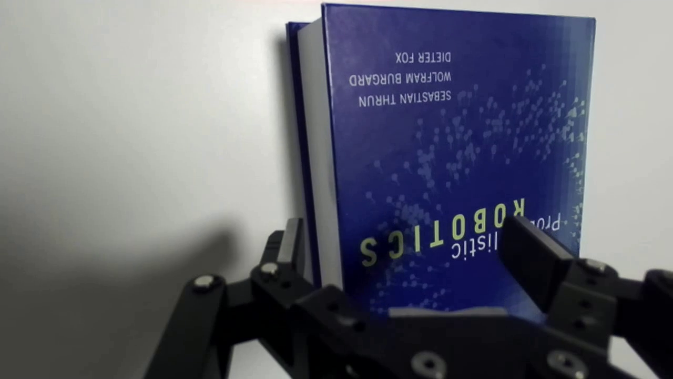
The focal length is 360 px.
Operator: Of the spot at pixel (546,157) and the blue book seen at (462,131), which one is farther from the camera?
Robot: Farther: the spot at pixel (546,157)
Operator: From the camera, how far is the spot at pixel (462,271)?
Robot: Somewhere near 8.7 inches.
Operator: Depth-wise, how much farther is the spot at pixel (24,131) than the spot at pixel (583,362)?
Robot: Roughly 3.1 inches farther from the camera.
